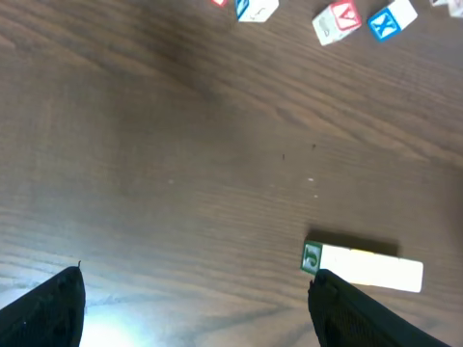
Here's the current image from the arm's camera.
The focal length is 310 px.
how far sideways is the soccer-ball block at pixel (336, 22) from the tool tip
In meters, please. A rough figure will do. right 0.14 meters
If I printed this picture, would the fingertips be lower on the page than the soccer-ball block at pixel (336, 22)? yes
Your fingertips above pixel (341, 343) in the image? yes
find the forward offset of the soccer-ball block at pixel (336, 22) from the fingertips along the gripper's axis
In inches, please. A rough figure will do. 11 inches
